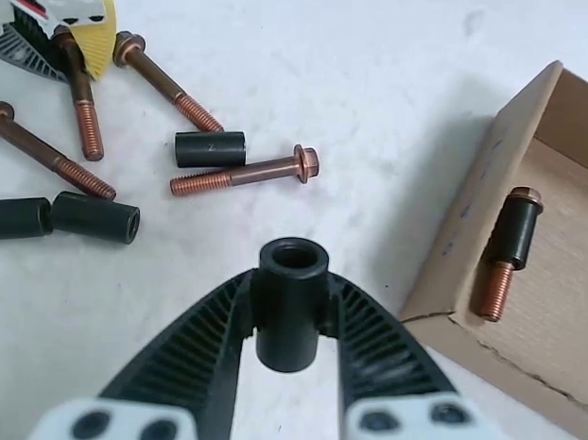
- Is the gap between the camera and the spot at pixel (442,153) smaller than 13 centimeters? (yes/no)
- no
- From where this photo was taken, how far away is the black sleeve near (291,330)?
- 12.3 centimeters
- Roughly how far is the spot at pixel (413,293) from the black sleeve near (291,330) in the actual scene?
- 10.0 centimeters
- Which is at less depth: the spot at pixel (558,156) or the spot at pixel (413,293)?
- the spot at pixel (413,293)
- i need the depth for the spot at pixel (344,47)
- 25.2 centimeters
